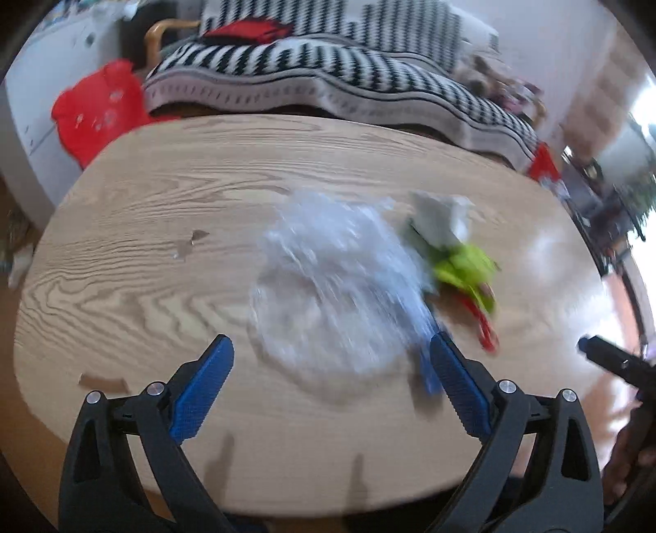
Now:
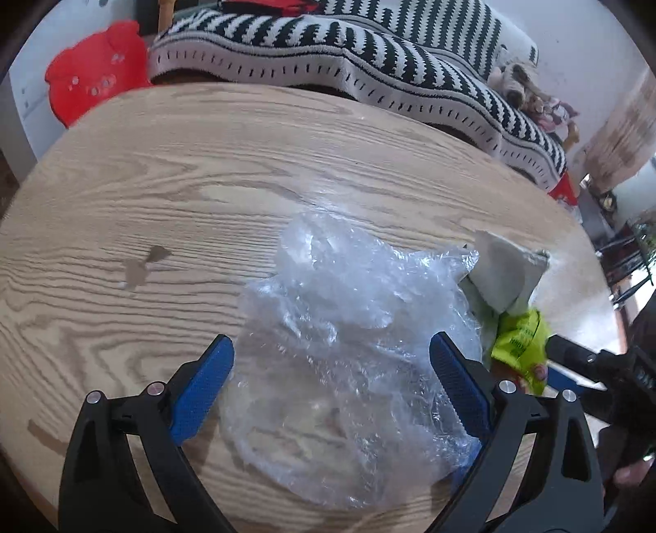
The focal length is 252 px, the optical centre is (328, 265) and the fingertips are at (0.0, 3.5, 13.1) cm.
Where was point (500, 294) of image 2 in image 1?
[433, 233]
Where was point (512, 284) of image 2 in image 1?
[438, 223]
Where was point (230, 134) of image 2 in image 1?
[236, 155]
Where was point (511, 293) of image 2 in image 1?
[439, 230]
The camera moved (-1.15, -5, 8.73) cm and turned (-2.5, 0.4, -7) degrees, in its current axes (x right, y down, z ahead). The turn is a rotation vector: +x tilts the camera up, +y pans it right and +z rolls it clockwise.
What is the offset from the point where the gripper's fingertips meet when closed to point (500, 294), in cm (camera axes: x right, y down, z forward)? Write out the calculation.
Match in image 1: (433, 233)
Lens distortion: too large to triangulate
Depth ~ 15.0 cm
Right of the camera ~ 12.4 cm
Down from the camera ~ 2.1 cm
From the fingertips = (right, down, depth) - fingertips = (12.4, 2.1, 15.0) - (0.0, 3.5, 13.1) = (12.4, -1.4, 1.9) cm
Between the fingers? no
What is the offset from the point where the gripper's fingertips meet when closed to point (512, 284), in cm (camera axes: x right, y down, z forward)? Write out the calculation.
Match in image 1: (438, 223)
Lens distortion: too large to triangulate
Depth ~ 13.7 cm
Right of the camera ~ 12.4 cm
Down from the camera ~ 1.3 cm
From the fingertips = (right, down, depth) - fingertips = (12.4, 1.3, 13.7) - (0.0, 3.5, 13.1) = (12.4, -2.2, 0.6) cm
Between the fingers? no
